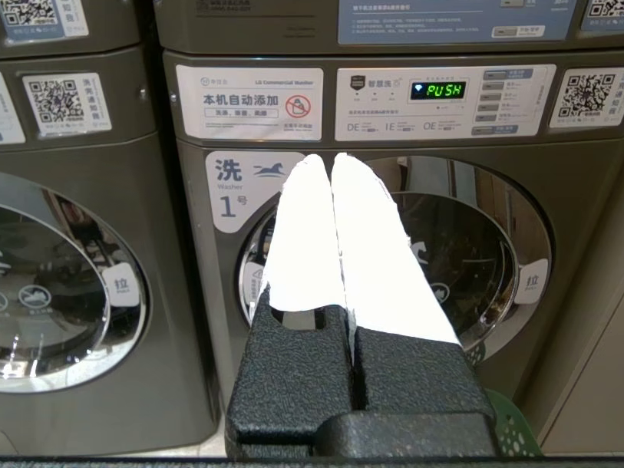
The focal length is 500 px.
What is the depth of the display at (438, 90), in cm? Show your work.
True span ≈ 6.8 cm
Edges: (411, 90), (465, 90)
Apparent span = 465 − 411 = 54 px
Depth = focal length × true span / apparent span = 500 × 6.8 / 54 = 63.0 cm
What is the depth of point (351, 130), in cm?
65.6
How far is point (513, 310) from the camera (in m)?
0.865
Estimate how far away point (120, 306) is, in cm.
88.1
